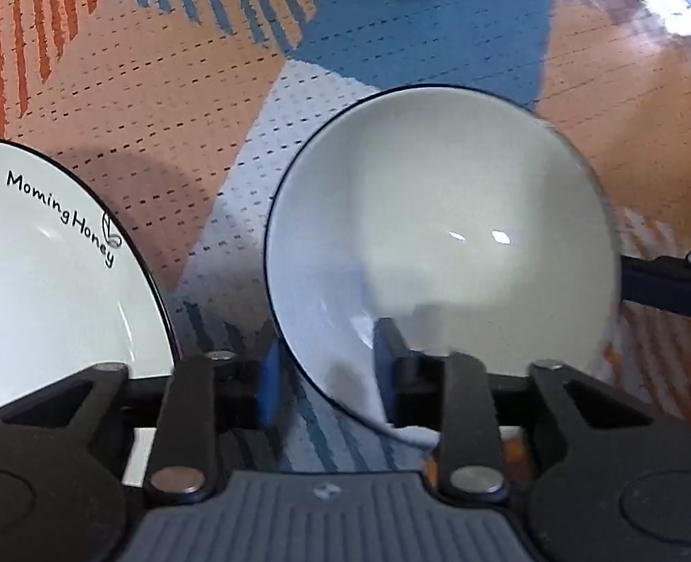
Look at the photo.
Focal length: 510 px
Between point column 322, row 141 and point column 346, row 482, what's closest to the camera?
Answer:
Point column 346, row 482
Depth check: is point column 636, row 487 in front of point column 642, row 294 from the camera's point of view? (yes/no)
Answer:
Yes
Report the point-to-point distance between point column 346, row 482 and point column 592, row 132. (in centimeters) No need to be exact.
Answer:
23 centimeters
Quick one: depth of point column 275, row 55, in centimeters? No need to be exact.
Answer:
23 centimeters
As seen in the photo, which lies farther from the camera: point column 376, row 480 or point column 592, row 132?
Answer:
Point column 592, row 132
what's the real distance point column 275, row 55 to point column 636, row 487
(in centimeters) No need to be exact.
Answer:
23 centimeters
I'd like to know the distance between point column 642, row 294 and point column 376, row 480. (in centimeters) No need to be exact.
Answer:
14 centimeters
